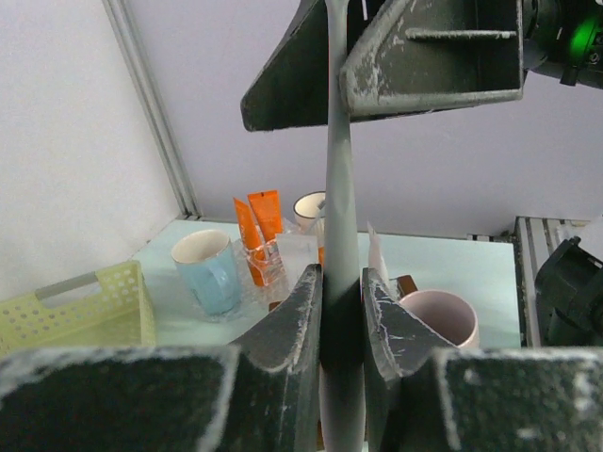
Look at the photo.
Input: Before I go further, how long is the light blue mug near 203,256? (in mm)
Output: 127
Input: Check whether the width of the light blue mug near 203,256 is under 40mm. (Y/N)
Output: N
